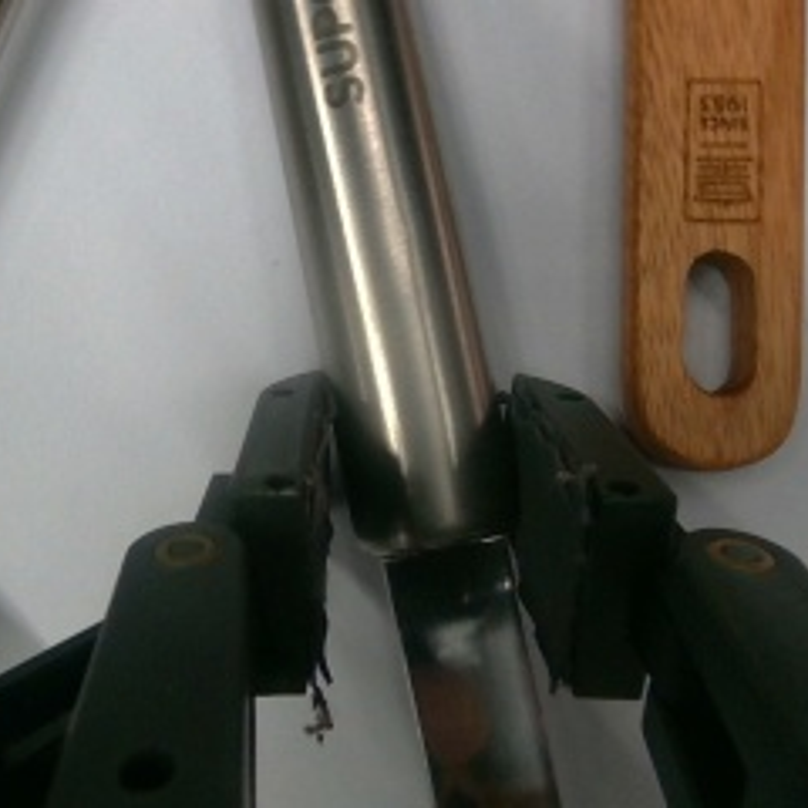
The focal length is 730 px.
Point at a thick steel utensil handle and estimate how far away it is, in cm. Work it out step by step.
Pixel: (422, 446)
Endpoints: (309, 281), (458, 252)
Apparent span = sqrt((458 - 309)^2 + (281 - 252)^2) = 152 px
Real span: about 1.8 cm
Depth = focal length * real span / apparent span = 730 * 1.8 / 152 = 8.6 cm
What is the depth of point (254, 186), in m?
0.114
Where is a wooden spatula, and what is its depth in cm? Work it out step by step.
Pixel: (715, 48)
Endpoints: (629, 231), (800, 235)
Apparent span = sqrt((800 - 629)^2 + (235 - 231)^2) = 171 px
Real span: about 2.4 cm
Depth = focal length * real span / apparent span = 730 * 2.4 / 171 = 10.2 cm
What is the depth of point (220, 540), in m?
0.071
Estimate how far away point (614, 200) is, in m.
0.112
